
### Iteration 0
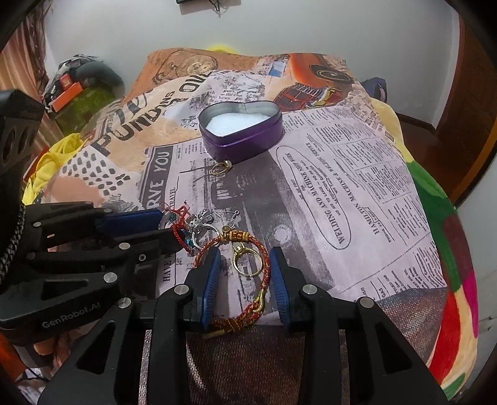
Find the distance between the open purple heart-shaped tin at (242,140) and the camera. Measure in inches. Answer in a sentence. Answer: It's roughly 7 in from the lens.
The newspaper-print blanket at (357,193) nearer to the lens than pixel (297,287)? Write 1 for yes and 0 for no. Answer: 0
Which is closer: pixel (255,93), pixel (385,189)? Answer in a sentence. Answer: I'd say pixel (385,189).
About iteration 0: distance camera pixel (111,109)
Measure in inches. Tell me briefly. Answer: Roughly 31 in from the viewpoint.

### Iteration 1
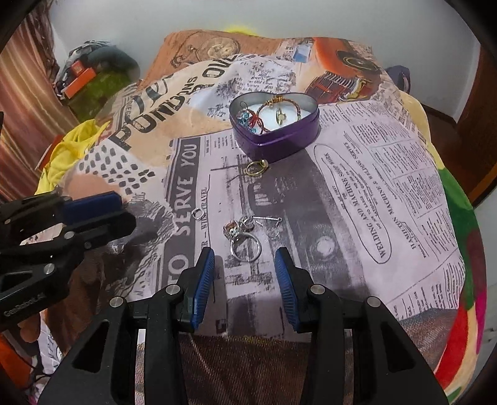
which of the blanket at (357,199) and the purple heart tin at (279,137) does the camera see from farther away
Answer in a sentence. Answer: My answer is the purple heart tin.
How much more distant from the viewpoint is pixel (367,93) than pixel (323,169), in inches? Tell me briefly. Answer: 3 in, approximately.
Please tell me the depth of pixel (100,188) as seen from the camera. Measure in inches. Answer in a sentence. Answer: It's about 6 in away.
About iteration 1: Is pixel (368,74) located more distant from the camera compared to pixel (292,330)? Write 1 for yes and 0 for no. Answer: 1
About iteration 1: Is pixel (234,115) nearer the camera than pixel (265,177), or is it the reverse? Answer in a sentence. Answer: Pixel (265,177) is the nearer one.
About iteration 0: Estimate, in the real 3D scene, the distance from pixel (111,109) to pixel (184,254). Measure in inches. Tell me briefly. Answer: Estimated: 44 in.
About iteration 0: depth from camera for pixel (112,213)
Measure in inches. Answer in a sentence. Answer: It's about 5 in away.
